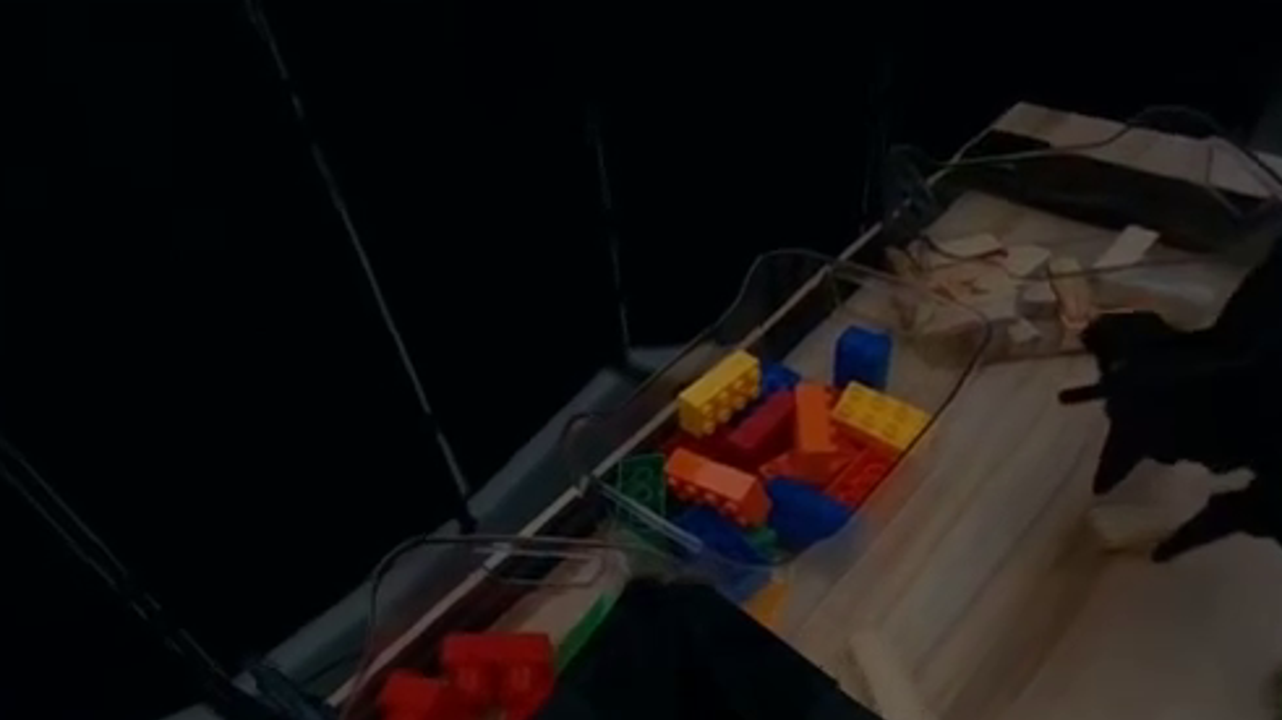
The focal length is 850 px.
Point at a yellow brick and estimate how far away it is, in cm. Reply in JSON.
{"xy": [870, 413], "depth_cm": 57.1}
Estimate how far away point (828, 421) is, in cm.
56.8
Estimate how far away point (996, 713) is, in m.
0.47
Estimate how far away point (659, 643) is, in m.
0.08
